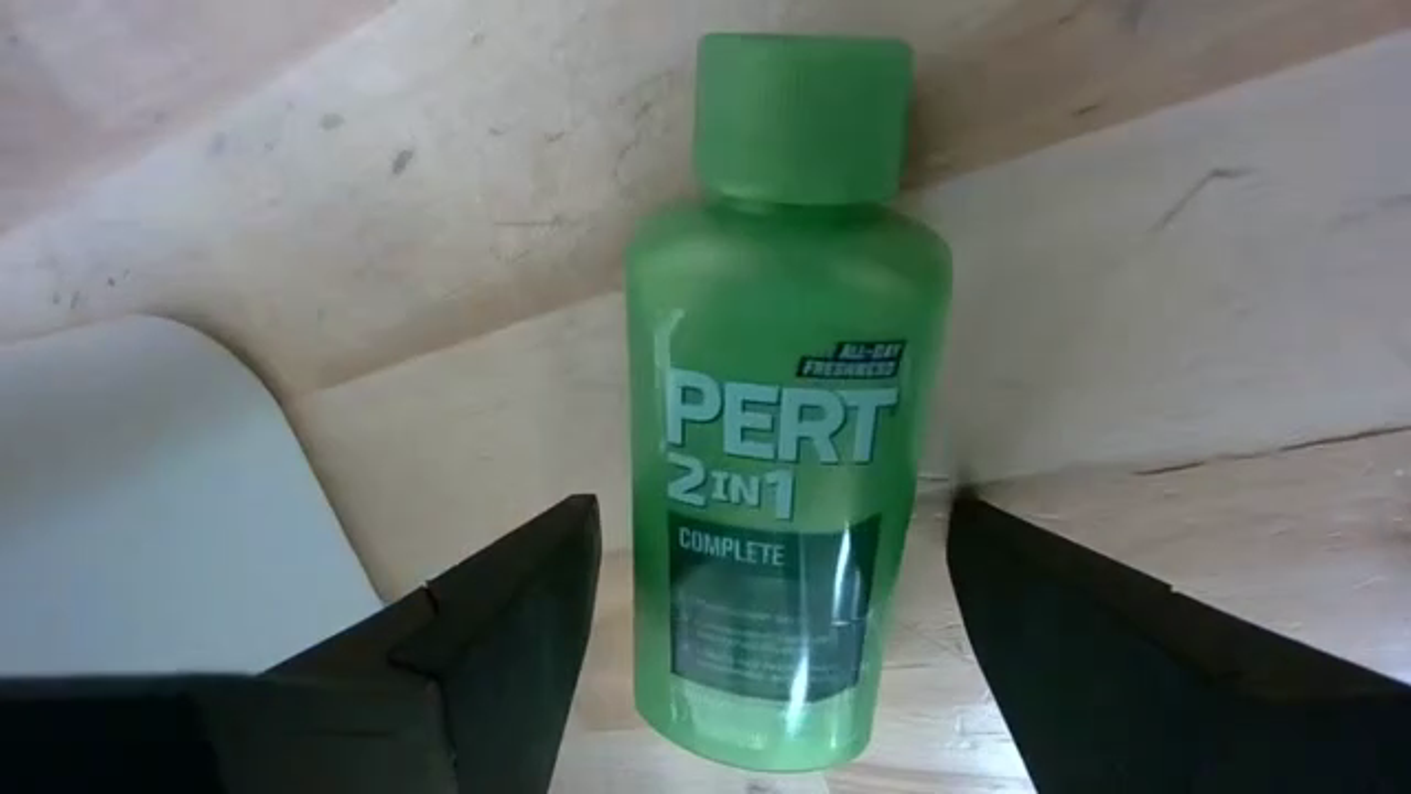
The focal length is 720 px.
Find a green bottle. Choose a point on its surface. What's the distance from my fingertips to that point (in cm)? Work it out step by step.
Where the fingertips would meet: at (778, 528), depth ≈ 11.0 cm
Green bottle: at (785, 279), depth ≈ 7.2 cm
Forward = object depth − fingertip depth = 7.2 − 11.0 = -3.8 cm
Right of the fingertips ≈ -0.3 cm
Down from the fingertips ≈ -3.2 cm
Distance = √(forward² + right² + down²) = √((-3.8)² + (-0.3)² + (-3.2)²) = 5.0 cm
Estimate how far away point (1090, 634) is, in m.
0.07
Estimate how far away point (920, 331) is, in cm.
7.6
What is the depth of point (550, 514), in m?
0.10
